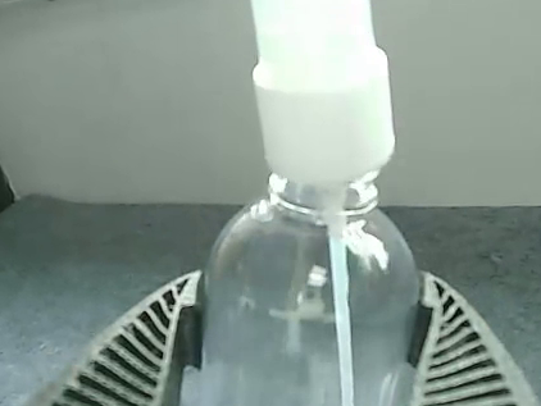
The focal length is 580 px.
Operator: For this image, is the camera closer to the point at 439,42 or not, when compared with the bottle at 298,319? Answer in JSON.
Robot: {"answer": false}
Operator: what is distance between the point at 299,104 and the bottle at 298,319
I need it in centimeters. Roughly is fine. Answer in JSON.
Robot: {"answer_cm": 4}
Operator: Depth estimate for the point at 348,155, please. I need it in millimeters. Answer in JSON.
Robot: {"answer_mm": 97}
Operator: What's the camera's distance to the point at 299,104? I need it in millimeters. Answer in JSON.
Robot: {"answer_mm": 94}
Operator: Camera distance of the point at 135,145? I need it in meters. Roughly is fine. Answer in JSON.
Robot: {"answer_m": 0.62}
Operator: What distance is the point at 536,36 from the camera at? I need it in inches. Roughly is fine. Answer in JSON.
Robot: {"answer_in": 15}
